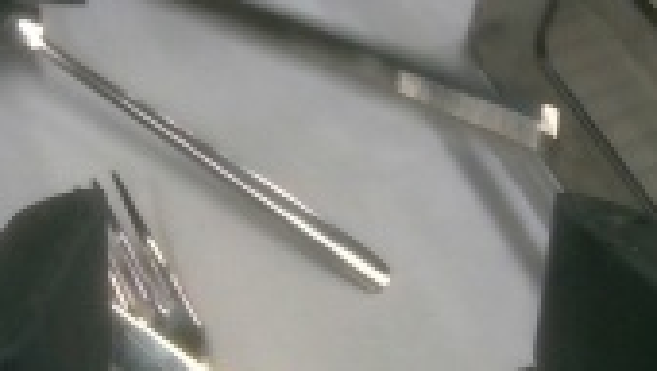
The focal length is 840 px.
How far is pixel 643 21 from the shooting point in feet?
0.652

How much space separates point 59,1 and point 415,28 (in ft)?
0.455

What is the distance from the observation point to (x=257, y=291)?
23.8cm

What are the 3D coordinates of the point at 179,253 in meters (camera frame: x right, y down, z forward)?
(-0.044, 0.020, 0.243)

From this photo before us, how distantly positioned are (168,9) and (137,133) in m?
0.052

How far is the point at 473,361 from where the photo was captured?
0.233 meters

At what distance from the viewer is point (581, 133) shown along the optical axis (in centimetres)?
24.1

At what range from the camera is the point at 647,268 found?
8.3 centimetres

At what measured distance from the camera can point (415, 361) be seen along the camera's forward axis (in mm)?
232

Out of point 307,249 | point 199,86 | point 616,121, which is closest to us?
point 616,121

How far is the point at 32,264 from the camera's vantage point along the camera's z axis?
0.080 meters

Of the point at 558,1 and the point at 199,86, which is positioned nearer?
the point at 558,1

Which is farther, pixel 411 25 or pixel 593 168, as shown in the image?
pixel 411 25

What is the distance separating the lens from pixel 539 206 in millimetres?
260

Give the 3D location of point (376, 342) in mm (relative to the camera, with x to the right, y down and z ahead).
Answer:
(13, 43, 234)

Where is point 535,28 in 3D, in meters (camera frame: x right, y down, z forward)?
(0.058, -0.044, 0.245)

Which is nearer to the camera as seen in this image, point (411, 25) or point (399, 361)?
point (399, 361)

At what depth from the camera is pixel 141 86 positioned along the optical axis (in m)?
0.272

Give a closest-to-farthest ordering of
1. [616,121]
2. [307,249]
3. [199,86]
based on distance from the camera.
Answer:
[616,121]
[307,249]
[199,86]

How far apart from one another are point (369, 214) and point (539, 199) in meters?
0.052

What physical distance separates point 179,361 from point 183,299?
19mm

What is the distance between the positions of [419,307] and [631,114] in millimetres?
76
